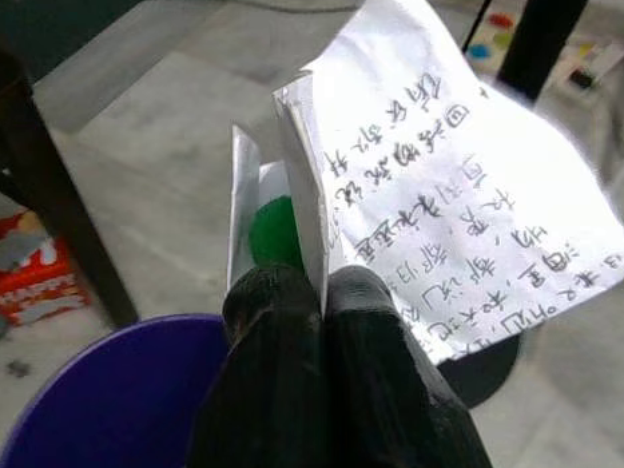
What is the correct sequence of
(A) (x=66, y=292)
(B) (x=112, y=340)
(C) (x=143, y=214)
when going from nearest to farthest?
(B) (x=112, y=340) < (A) (x=66, y=292) < (C) (x=143, y=214)

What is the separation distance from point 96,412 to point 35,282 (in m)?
0.321

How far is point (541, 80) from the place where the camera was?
1.463 feet

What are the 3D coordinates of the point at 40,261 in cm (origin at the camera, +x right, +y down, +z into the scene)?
(-35.6, 3.6, 67.6)

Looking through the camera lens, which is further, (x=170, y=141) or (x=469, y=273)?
(x=170, y=141)

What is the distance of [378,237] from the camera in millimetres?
117

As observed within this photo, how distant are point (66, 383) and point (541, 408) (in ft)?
1.884

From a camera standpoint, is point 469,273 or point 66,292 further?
point 66,292

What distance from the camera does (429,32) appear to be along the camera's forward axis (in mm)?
104

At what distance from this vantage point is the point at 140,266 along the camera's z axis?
0.785m

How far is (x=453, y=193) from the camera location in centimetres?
11.2

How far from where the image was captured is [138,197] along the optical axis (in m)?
0.849

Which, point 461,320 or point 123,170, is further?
point 123,170

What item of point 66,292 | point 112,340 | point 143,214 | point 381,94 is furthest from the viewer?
point 143,214

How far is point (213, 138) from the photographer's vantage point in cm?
91.3

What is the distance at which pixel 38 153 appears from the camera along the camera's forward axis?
0.450m

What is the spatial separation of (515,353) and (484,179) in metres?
0.659

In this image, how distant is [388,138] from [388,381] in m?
0.060

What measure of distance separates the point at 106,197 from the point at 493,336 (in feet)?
2.692

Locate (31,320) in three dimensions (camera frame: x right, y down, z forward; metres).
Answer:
(-0.401, 0.123, 0.731)

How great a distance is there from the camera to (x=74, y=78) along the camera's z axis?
0.984m

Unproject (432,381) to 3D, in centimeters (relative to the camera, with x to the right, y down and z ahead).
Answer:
(1.5, 1.8, 6.6)

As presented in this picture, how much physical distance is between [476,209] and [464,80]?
25mm
